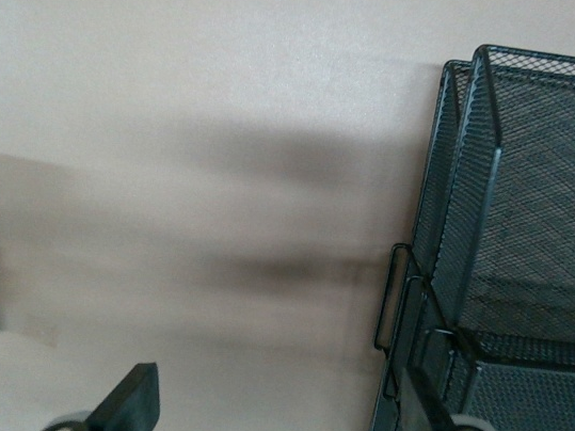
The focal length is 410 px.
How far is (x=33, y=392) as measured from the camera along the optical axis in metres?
0.370

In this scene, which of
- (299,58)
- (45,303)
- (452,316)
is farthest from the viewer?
(45,303)

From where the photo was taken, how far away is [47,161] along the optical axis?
319 millimetres

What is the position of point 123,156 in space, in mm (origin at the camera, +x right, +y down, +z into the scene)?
(-121, -44, 314)

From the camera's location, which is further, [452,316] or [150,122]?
[150,122]

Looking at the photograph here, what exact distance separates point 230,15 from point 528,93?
0.213m

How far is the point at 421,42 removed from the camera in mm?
279

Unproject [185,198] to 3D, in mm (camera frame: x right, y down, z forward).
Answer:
(-77, -12, 318)

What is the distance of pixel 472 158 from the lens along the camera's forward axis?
0.659 feet

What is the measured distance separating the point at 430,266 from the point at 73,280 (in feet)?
0.912

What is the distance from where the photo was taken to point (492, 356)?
6.62 inches

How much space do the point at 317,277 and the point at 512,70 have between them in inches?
8.06

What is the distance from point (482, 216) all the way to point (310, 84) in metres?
0.160

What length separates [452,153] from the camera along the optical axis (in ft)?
0.785

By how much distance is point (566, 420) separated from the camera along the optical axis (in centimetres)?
17.9

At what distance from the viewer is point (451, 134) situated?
0.819 feet

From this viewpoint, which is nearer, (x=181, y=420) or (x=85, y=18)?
(x=85, y=18)

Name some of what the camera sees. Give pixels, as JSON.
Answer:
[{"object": "black mesh basket", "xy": [543, 235]}]
